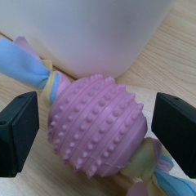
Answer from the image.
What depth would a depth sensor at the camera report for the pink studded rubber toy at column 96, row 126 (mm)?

73 millimeters.

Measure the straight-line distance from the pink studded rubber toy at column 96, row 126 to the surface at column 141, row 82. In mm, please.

98 millimeters.

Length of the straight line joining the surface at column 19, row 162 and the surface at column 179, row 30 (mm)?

197 millimeters.

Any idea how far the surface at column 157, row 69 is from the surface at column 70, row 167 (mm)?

114 millimeters.

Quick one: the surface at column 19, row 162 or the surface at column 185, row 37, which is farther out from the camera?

The surface at column 185, row 37.

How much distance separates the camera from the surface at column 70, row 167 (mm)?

121 millimeters.

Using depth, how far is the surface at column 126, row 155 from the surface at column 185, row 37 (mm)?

164 millimeters.

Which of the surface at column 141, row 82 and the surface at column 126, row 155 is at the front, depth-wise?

The surface at column 126, row 155.

